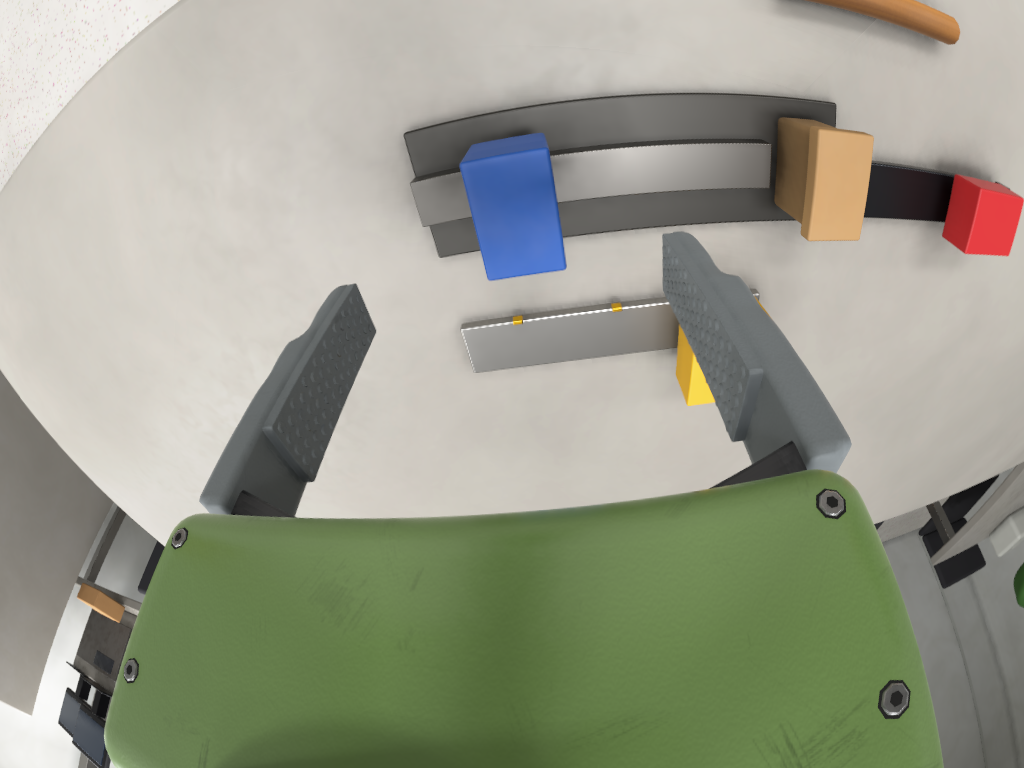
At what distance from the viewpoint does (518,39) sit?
213 mm

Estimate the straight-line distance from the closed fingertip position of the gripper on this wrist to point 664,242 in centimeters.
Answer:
5.3

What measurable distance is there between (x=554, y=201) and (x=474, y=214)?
4.2 centimetres

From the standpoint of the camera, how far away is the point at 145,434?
1.630ft

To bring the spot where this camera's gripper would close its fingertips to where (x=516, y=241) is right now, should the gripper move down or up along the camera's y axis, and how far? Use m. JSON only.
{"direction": "up", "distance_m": 0.042}

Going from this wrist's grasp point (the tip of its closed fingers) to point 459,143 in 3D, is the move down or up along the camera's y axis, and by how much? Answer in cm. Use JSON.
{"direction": "up", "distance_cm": 12.6}

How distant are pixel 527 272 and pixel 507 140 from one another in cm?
8.0

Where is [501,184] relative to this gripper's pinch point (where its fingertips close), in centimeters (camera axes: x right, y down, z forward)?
(-0.4, -6.5, 5.7)

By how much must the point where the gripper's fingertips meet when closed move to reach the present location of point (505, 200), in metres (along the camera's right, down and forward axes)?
(-0.002, -0.059, 0.063)

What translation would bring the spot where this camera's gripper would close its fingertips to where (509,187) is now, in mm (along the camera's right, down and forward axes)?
(0, -64, 58)

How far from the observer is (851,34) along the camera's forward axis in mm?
170

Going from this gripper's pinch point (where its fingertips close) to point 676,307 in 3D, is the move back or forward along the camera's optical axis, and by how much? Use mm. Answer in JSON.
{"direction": "back", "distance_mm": 18}

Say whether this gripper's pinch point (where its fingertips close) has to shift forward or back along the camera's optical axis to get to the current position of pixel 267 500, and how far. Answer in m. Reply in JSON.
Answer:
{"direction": "back", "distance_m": 0.053}

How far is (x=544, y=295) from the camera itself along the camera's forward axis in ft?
1.128

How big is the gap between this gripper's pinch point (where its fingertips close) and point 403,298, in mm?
227

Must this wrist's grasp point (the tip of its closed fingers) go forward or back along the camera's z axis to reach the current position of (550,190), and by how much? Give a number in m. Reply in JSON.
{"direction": "forward", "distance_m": 0.059}

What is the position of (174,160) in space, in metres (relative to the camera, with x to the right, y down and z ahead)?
(-0.284, -0.188, 0.250)

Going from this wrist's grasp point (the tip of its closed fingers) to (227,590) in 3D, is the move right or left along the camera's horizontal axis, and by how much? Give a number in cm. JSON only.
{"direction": "left", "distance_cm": 3.8}

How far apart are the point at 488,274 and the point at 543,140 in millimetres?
81

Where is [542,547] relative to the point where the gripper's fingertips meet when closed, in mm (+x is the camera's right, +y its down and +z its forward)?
(5, 52, -97)
